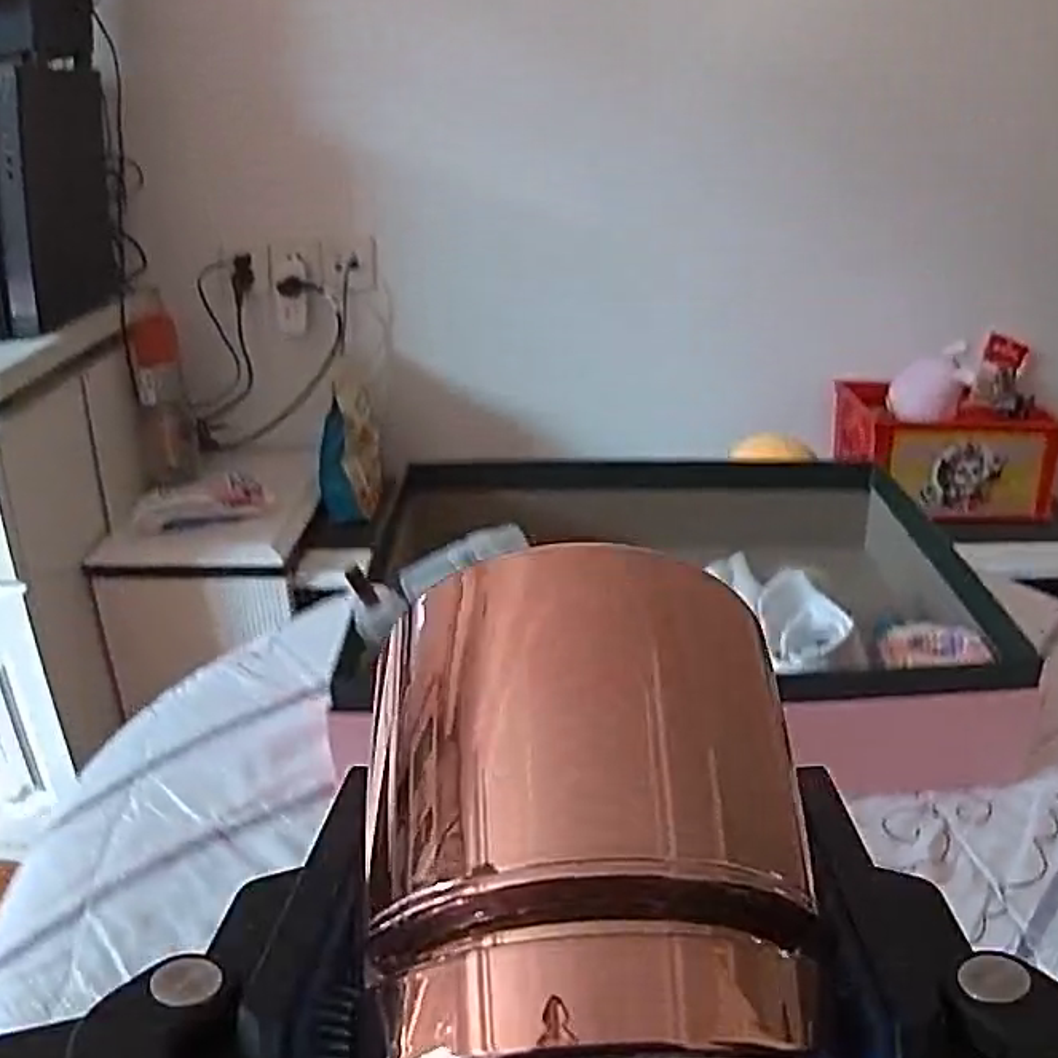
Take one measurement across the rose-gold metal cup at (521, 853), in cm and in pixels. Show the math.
Actual size ≈ 4.1 cm
Edges: (366, 853), (806, 853)
Size in the image = 806 - 366 = 440 px
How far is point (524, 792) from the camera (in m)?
0.085
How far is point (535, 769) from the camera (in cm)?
8.6
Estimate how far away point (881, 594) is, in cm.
53.3
